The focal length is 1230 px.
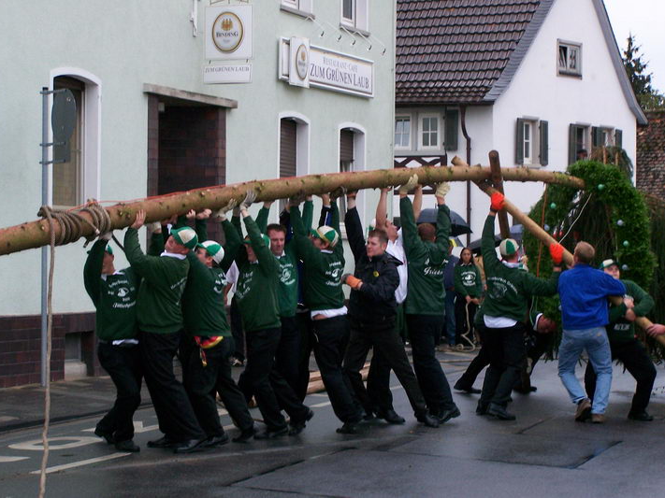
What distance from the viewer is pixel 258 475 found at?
8.92 metres

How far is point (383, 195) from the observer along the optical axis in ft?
38.6

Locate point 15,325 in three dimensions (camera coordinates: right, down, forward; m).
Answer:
(-3.61, 0.87, 14.00)

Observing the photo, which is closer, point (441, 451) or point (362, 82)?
point (441, 451)

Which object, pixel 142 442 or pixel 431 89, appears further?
pixel 431 89

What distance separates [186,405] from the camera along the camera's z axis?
394 inches

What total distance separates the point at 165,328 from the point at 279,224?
6.39ft

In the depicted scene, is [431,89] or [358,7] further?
[431,89]

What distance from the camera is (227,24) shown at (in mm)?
16830

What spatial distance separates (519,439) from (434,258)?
2.02 metres

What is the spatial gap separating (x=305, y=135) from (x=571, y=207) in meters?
7.30

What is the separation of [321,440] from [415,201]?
269 cm

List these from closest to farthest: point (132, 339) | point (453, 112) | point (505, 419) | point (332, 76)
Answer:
point (132, 339)
point (505, 419)
point (332, 76)
point (453, 112)

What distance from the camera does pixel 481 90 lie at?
101 feet

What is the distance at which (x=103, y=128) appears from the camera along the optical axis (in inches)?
614

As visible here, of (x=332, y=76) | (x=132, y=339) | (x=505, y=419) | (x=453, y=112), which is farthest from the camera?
(x=453, y=112)

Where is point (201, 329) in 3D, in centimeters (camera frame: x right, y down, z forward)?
(-108, 66, 1013)

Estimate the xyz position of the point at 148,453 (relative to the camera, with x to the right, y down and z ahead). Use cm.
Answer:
(-148, 165, 990)

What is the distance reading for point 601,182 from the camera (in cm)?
1350

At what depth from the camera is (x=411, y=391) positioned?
11446mm

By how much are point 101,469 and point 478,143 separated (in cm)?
2313

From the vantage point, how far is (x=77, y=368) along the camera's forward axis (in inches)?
595

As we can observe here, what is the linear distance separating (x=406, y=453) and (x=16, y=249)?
3.77 meters
